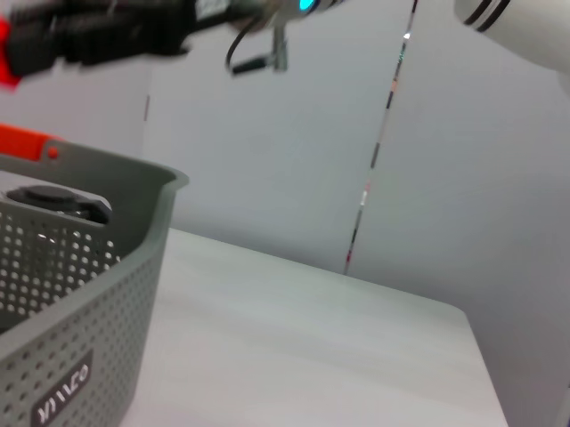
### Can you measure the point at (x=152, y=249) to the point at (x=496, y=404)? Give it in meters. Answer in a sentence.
It comes to 0.446 m.

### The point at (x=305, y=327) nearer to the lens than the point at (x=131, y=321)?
Nope.

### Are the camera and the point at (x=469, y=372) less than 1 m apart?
Yep.

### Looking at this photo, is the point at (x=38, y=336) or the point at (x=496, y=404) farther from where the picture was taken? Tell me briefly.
Farther: the point at (x=496, y=404)

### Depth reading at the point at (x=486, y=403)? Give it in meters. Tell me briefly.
About 0.599 m from the camera.

